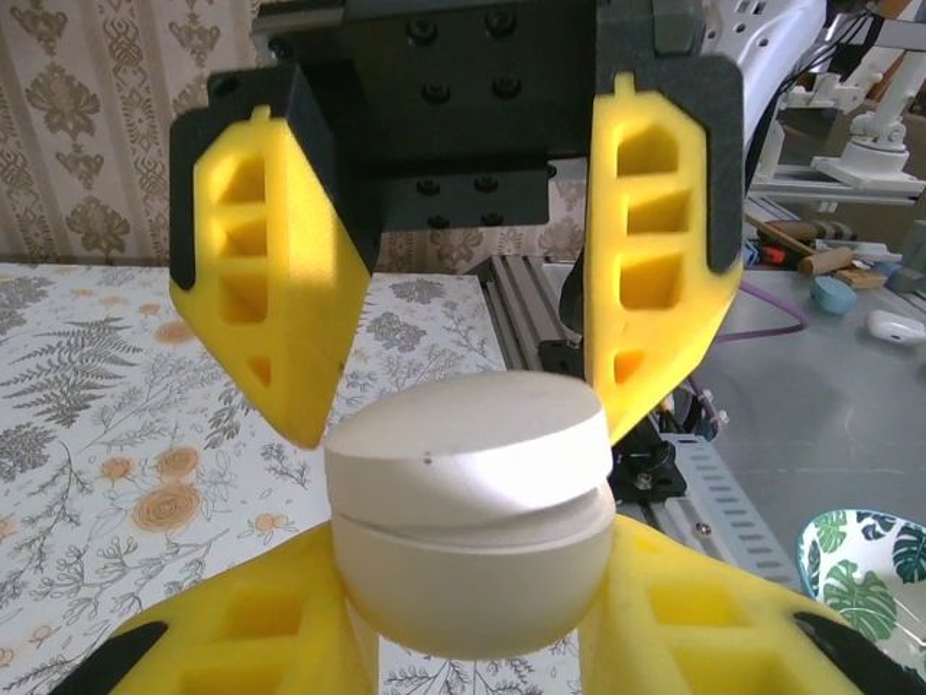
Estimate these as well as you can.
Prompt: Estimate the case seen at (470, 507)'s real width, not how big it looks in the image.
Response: Something like 3.6cm.

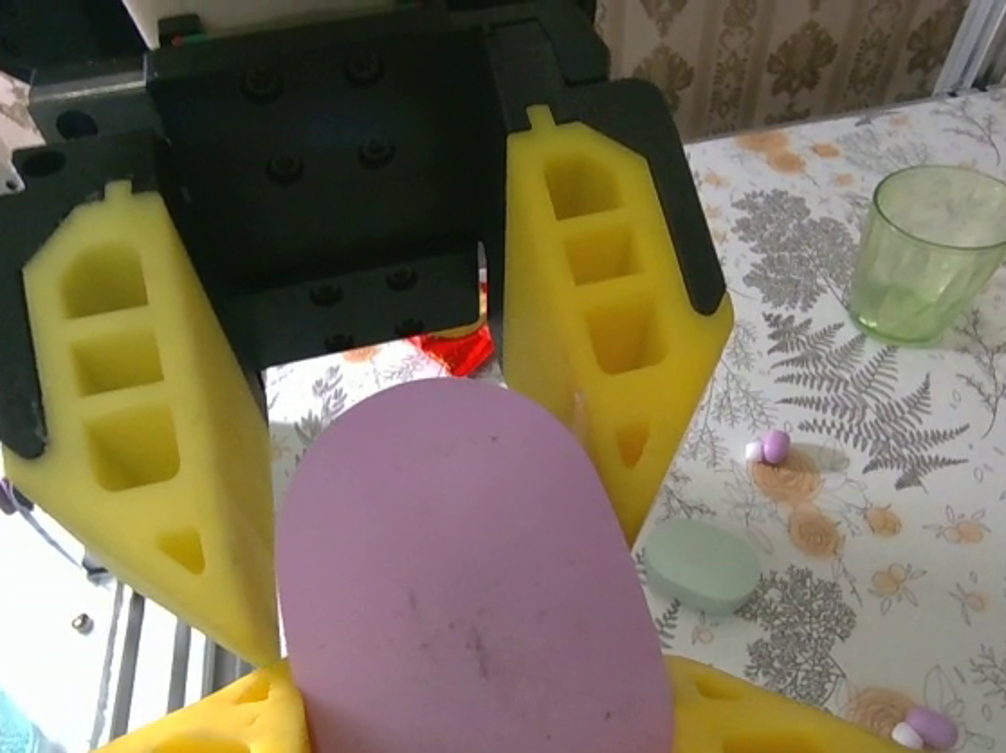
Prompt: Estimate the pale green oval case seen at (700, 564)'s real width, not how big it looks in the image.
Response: Something like 5.4cm.

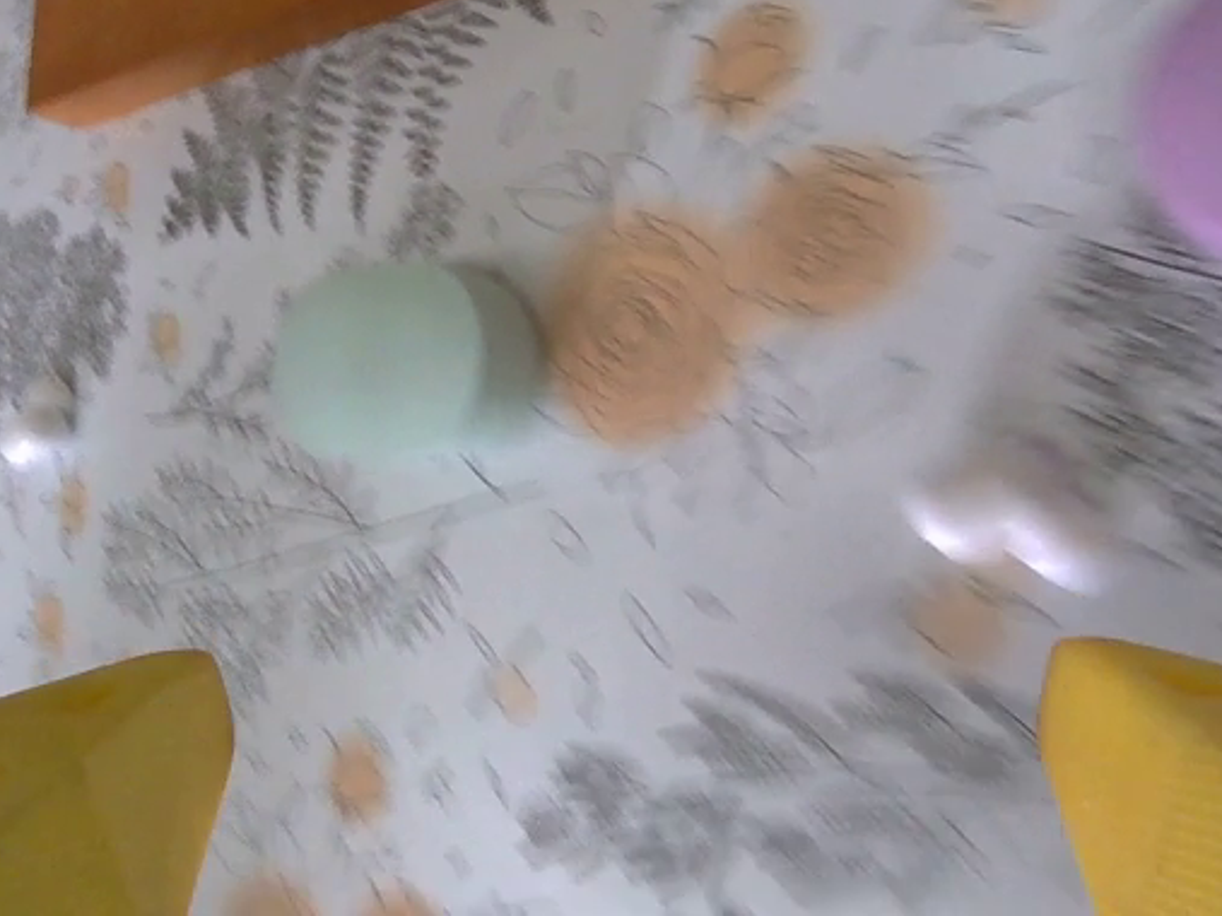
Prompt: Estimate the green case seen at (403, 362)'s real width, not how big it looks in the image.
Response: Something like 3.7cm.

